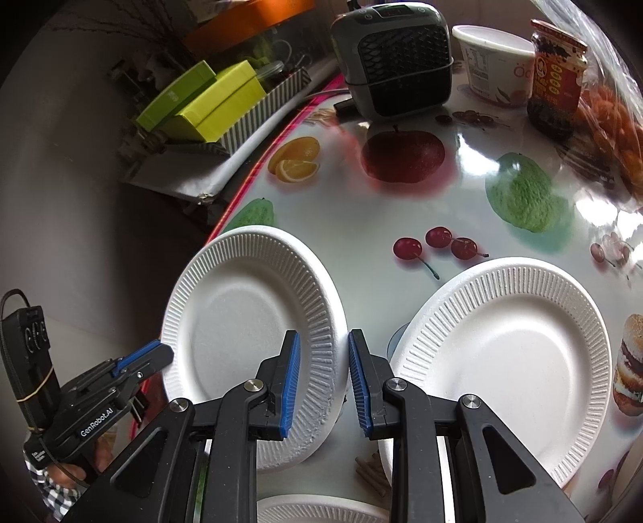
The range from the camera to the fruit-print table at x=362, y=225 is 19.1 cm.
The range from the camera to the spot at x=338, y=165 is 22.7 cm.
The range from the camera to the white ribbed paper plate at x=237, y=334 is 16.8 cm.
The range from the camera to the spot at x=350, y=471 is 12.4 cm.
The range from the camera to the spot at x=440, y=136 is 19.8 cm.
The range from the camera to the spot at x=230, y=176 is 33.8 cm.
